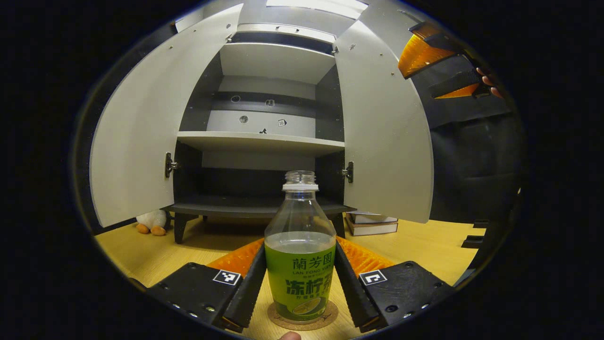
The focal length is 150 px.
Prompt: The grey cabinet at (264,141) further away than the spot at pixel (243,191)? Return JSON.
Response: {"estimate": false}

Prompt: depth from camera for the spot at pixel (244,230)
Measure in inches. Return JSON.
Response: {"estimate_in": 18.3}

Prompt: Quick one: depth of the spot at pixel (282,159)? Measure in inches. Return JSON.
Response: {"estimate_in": 23.5}

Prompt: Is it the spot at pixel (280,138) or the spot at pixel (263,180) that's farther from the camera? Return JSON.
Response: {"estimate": "spot at pixel (263,180)"}

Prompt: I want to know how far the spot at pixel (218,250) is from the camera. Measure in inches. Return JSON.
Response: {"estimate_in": 12.2}

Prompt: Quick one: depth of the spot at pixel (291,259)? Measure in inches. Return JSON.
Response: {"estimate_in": 3.5}

